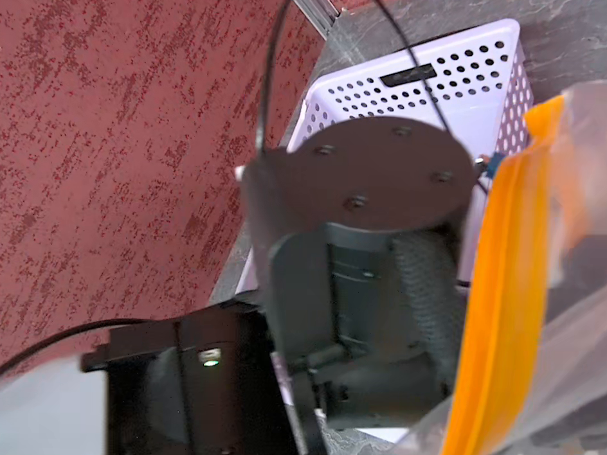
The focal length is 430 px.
Does pixel <274, 9> lie farther from the camera than pixel <393, 88>?
1. Yes
2. No
1
Estimate depth: pixel <317, 230>.
1. 11.4 centimetres
2. 6.0 centimetres
3. 21.8 centimetres
4. 3.1 centimetres
1
Quick one: pixel <564, 17> nearer the lens than pixel <254, 433>?
1. No
2. Yes
1
Depth reading at pixel <128, 78>?
1. 60.8 centimetres
2. 190.8 centimetres
3. 107.7 centimetres
1
Give me the depth of pixel <357, 208>.
1. 7.2 centimetres
2. 11.8 centimetres
2
what's the real distance pixel <254, 433> to pixel <357, 208>
1. 5.7 centimetres
2. 8.1 centimetres
3. 11.5 centimetres
4. 16.3 centimetres
2
